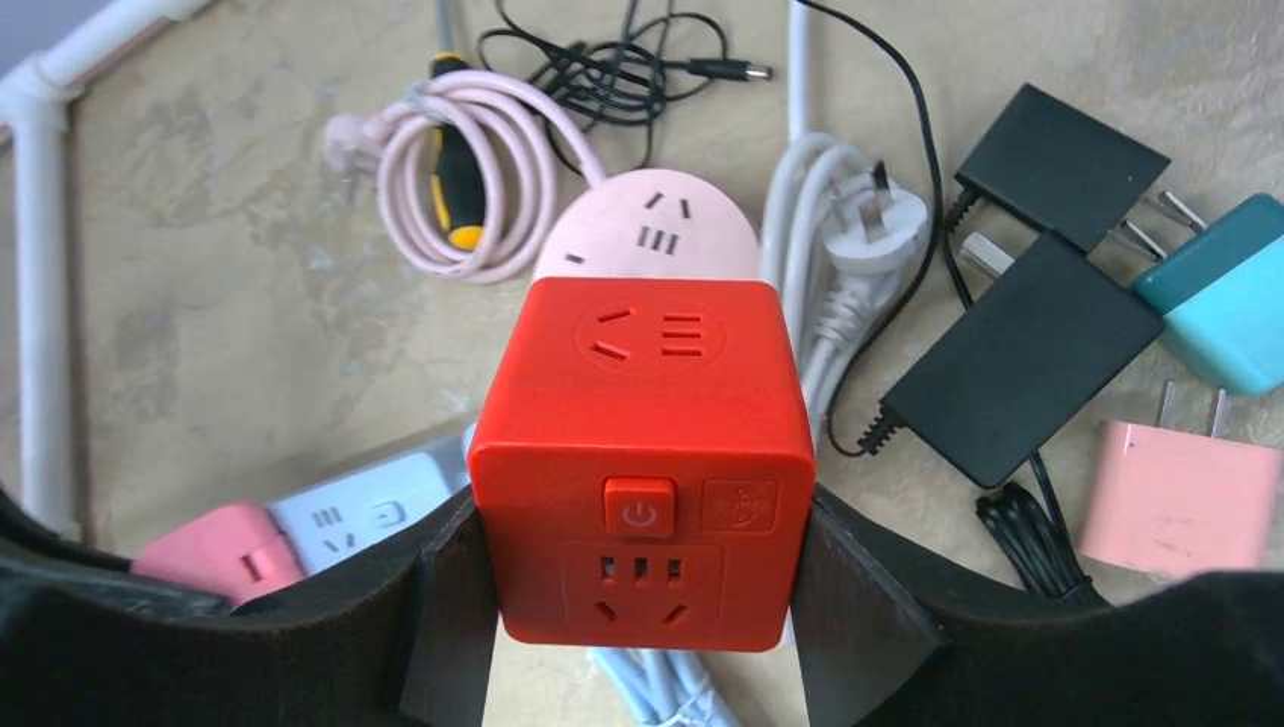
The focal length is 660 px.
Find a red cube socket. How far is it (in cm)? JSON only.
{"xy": [644, 461], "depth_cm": 10.7}
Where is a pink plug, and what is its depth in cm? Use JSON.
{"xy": [224, 556], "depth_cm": 30.8}
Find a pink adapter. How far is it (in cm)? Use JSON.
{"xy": [653, 226], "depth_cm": 25.3}
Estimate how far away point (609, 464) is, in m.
0.11
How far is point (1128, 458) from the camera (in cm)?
18.9
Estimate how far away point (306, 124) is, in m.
0.39
